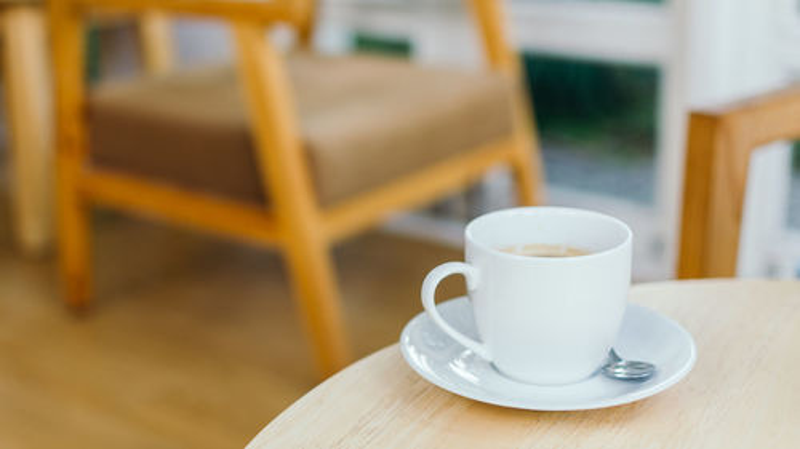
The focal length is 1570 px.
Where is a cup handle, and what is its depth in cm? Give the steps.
Location: (432, 305)
Endpoints: (440, 266), (487, 360)
Size in the image = √((487 - 440)² + (360 - 266)²) = 105 px
Physical size ≈ 5.7 cm
Depth = focal length × physical size / size in the image = 1570 × 5.7 / 105 = 85.2 cm
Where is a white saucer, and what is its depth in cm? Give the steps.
Location: (535, 397)
Endpoints: (404, 355), (692, 365)
Size in the image = √((692 - 404)² + (365 - 355)²) = 288 px
Physical size ≈ 16.0 cm
Depth = focal length × physical size / size in the image = 1570 × 16.0 / 288 = 87.2 cm
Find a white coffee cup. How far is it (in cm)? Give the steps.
Location: (541, 291)
Endpoints: (432, 318), (629, 270)
Size in the image = √((629 - 432)² + (318 - 270)²) = 203 px
Physical size ≈ 10.9 cm
Depth = focal length × physical size / size in the image = 1570 × 10.9 / 203 = 84.3 cm
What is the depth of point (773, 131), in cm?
119.5
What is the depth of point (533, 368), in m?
0.85
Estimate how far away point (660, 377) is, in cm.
84.7
